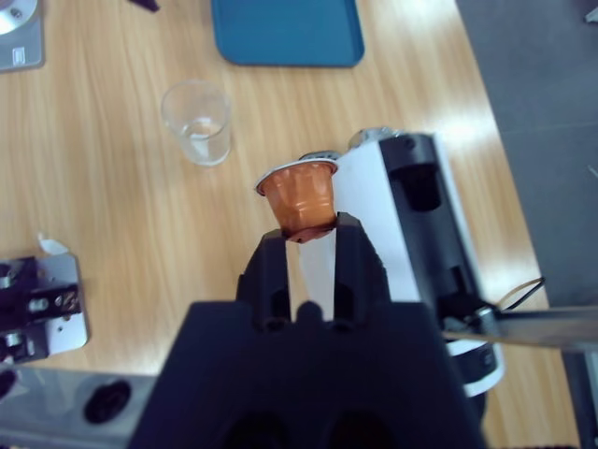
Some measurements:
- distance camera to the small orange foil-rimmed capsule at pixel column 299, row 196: 11 centimeters
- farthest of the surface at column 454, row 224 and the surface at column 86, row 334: the surface at column 86, row 334
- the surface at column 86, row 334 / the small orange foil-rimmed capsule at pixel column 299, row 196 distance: 35 centimeters
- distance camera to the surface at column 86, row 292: 33 centimeters
